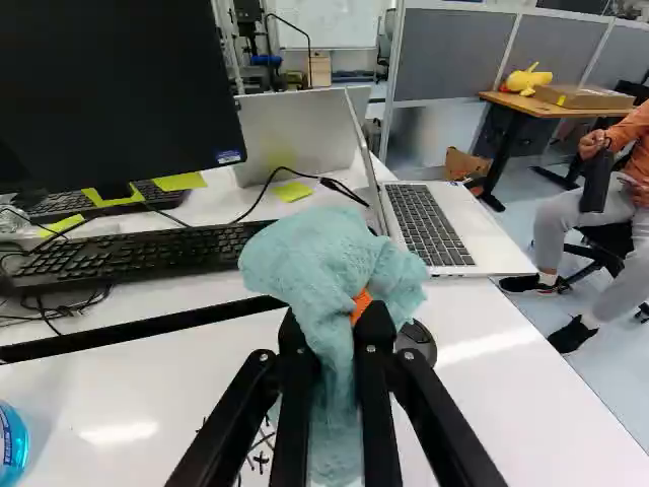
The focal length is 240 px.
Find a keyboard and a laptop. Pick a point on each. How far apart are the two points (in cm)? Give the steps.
Keyboard: at (431, 237), depth ≈ 44.2 cm
Laptop: at (300, 131), depth ≈ 53.6 cm
Difference in the image plane ≈ 34.9 cm
Depth difference = 53.6 - 44.2 = 9.4 cm
Total distance = √(difference in the image plane² + depth difference²) = √(34.9² + 9.4²) = 36.1 cm
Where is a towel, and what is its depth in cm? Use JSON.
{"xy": [318, 256], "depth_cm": 11.5}
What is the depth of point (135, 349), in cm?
30.8
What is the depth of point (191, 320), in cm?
34.2
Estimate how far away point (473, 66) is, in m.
1.706
